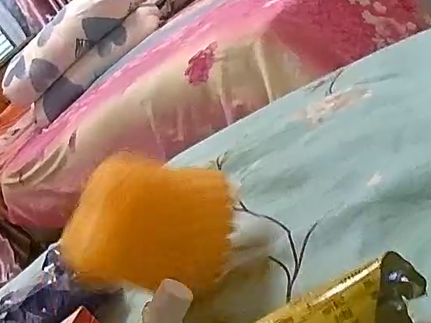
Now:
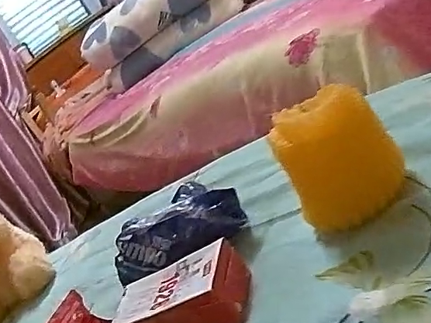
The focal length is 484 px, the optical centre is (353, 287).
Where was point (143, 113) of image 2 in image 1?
[63, 147]
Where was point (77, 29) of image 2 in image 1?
[2, 64]
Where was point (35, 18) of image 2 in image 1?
out of view
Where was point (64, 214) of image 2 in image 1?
[8, 256]
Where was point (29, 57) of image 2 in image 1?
out of view
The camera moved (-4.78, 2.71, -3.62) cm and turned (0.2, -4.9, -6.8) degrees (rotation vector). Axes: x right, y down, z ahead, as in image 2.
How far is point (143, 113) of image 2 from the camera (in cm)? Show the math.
Match in image 1: (63, 147)
Lens distortion: too large to triangulate
Depth by eye ≈ 107.7 cm
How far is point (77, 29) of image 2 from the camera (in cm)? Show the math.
Match in image 1: (2, 64)
Lens distortion: too large to triangulate
Depth by eye ≈ 204.8 cm
